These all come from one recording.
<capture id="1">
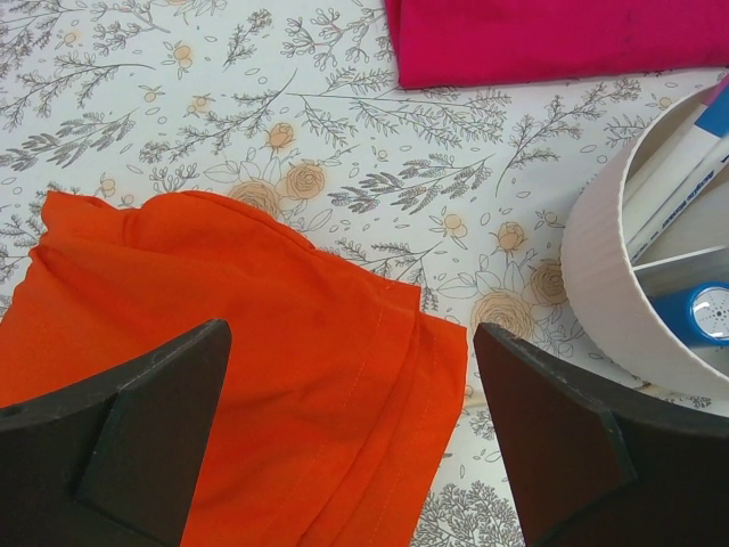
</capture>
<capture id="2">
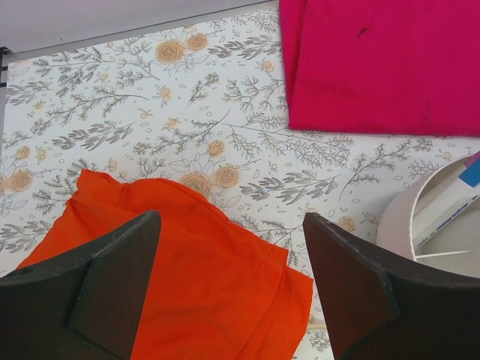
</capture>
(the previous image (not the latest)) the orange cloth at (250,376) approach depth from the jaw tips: 0.028 metres.
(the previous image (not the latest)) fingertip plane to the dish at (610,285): 0.045 metres.
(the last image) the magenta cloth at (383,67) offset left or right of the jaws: Right: 0.178 metres.
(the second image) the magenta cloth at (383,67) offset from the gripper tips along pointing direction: 0.247 metres.
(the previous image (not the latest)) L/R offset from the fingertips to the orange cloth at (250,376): Left: 0.054 metres.
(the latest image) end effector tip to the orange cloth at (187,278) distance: 0.146 metres.
